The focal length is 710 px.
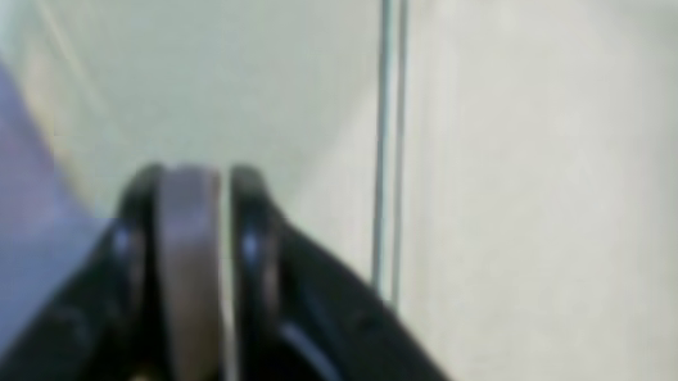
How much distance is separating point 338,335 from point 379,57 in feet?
0.548

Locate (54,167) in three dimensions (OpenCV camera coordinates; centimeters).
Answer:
(-8.0, -0.7, 18.9)

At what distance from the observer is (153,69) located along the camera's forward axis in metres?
0.213

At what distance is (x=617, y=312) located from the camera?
8.52 inches

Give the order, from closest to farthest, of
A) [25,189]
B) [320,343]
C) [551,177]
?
[320,343]
[25,189]
[551,177]

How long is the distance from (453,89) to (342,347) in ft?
0.557

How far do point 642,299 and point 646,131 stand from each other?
0.056 m

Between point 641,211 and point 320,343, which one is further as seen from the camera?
point 641,211

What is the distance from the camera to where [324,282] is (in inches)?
3.49

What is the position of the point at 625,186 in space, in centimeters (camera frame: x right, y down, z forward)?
(8.6, 0.0, 23.5)

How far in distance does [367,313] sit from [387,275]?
0.121 metres

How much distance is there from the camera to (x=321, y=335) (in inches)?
3.21

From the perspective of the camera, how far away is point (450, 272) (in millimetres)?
210

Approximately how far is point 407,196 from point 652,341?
0.080 meters

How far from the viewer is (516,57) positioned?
247 mm

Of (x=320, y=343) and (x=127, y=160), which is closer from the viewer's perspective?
(x=320, y=343)

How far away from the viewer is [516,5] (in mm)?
256

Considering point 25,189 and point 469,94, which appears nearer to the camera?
point 25,189

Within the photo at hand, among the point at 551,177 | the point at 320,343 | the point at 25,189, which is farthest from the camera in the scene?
the point at 551,177

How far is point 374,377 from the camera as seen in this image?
0.073 m

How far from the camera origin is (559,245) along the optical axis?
22.1cm

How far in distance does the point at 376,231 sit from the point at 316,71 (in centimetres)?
5.6

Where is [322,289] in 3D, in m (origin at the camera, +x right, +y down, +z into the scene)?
(-0.002, 0.012, 0.087)
